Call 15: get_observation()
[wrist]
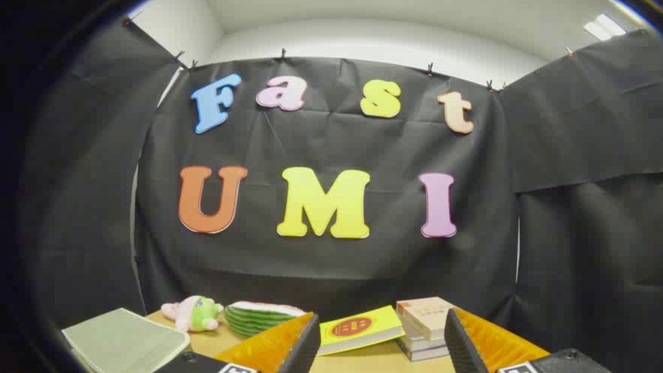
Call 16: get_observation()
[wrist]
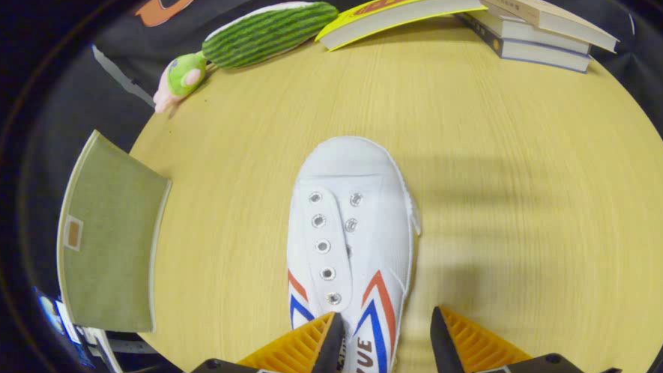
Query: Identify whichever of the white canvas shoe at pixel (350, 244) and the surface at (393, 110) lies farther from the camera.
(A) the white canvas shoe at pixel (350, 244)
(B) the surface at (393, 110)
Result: B
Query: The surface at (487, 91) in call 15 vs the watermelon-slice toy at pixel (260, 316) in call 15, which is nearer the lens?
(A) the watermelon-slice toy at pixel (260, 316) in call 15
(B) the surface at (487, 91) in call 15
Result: A
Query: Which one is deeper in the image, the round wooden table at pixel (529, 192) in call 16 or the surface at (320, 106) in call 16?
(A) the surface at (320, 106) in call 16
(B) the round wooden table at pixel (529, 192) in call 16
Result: A
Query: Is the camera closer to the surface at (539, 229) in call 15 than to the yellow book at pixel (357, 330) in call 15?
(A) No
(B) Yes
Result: A
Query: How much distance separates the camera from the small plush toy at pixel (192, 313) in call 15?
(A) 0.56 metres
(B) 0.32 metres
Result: A
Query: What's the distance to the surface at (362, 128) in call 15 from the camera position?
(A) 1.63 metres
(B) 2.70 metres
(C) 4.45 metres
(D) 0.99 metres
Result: D
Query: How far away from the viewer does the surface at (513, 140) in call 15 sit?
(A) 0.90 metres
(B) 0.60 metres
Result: A
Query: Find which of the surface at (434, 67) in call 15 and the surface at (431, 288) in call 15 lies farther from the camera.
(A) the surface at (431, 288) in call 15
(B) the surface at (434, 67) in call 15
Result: B
